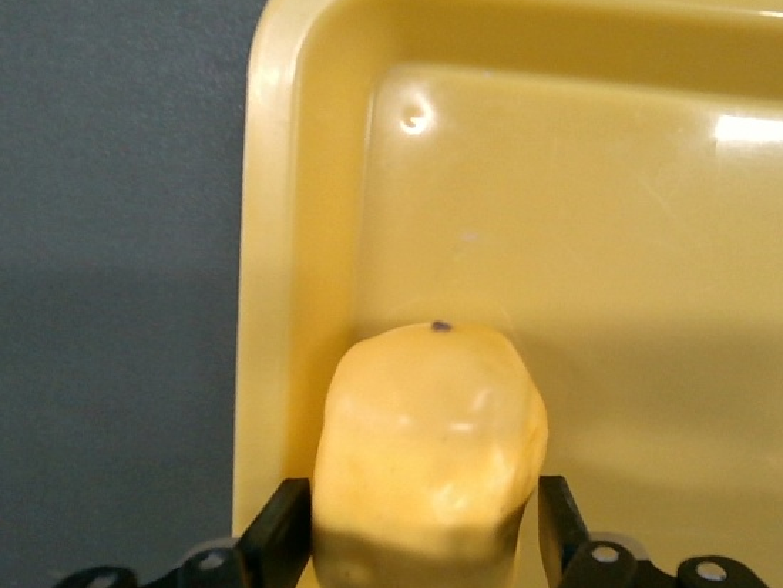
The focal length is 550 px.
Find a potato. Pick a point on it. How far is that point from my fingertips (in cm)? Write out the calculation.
Where the fingertips would meet: pixel (425, 525), depth ≈ 16.4 cm
Potato: pixel (429, 467), depth ≈ 12.6 cm
Forward = object depth - fingertip depth = 12.6 - 16.4 = -3.8 cm
Right of the fingertips ≈ 0.3 cm
Down from the fingertips ≈ -2.8 cm
Distance = √(forward² + right² + down²) = √((-3.8)² + 0.3² + (-2.8)²) = 4.7 cm
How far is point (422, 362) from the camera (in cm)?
13.1
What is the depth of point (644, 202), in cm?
16.1
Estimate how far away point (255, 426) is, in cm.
14.9
